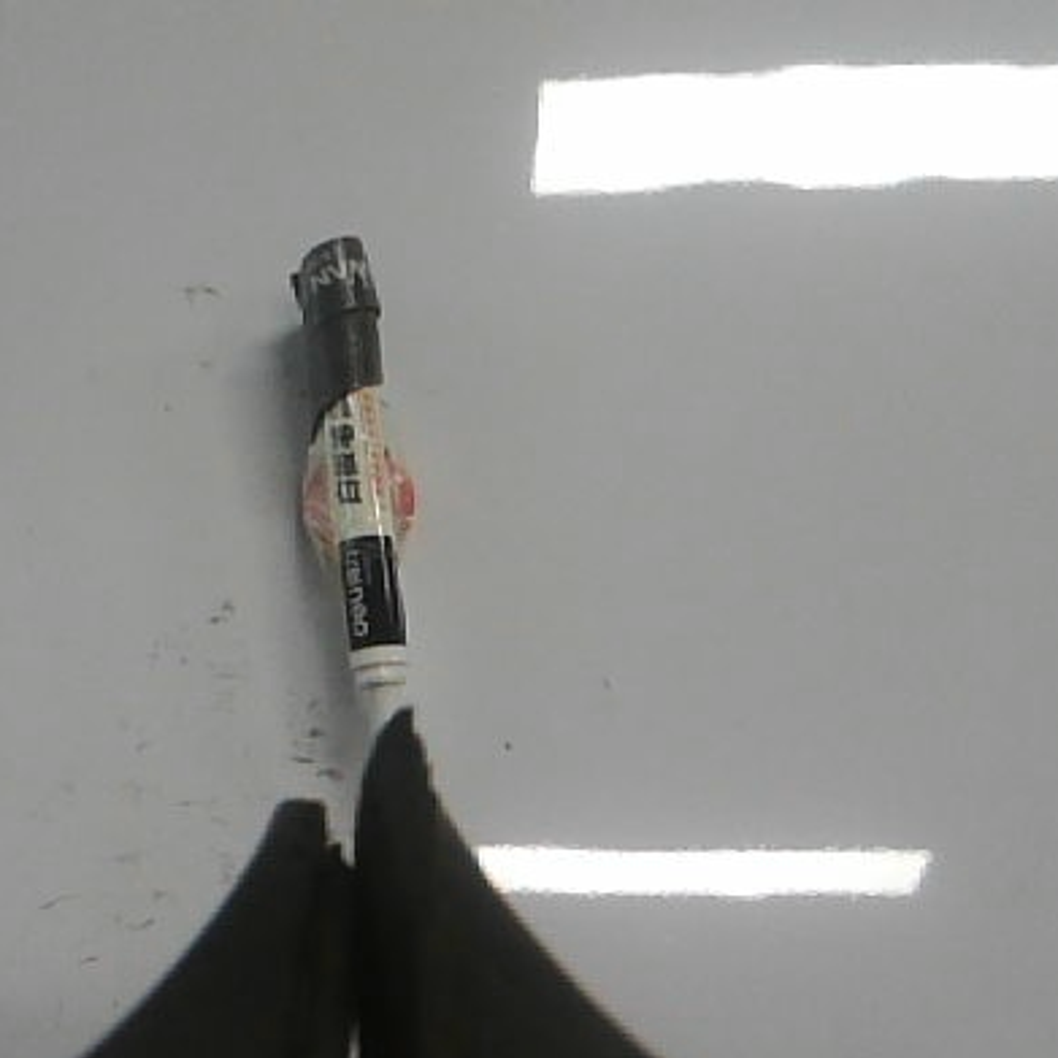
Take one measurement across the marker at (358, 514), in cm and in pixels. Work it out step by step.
Actual size: about 12.3 cm
Opposite edges: (346, 239), (368, 715)
Apparent size = sqrt((368 - 346)^2 + (715 - 239)^2) = 477 px
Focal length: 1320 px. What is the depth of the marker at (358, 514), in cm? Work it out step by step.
Depth = focal length * actual size / apparent size = 1320 * 12.3 / 477 = 34.0 cm
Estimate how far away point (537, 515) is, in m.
0.36
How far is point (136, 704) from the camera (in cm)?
34.5
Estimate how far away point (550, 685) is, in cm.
34.6
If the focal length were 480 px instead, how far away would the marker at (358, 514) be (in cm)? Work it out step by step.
Depth = focal length * actual size / apparent size = 480 * 12.3 / 477 = 12.4 cm
